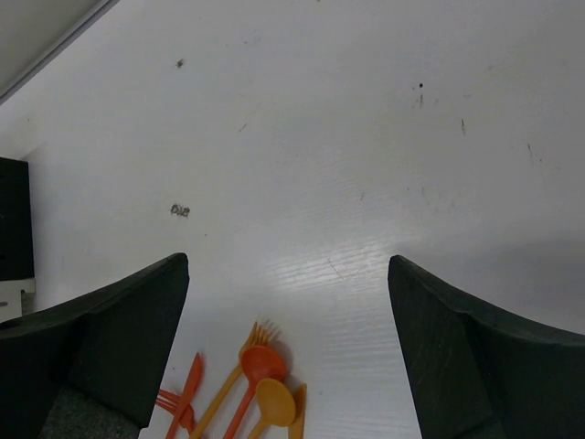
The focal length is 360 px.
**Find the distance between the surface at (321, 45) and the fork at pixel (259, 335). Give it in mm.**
Close to 260 mm.

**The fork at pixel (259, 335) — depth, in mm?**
The fork at pixel (259, 335) sits about 316 mm away.

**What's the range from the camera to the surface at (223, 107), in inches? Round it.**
That's 14 in.

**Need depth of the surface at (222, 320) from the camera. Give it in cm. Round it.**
Somewhere near 34 cm.

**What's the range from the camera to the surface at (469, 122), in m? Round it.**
I'd estimate 0.25 m.

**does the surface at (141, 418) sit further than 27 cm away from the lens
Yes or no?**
No

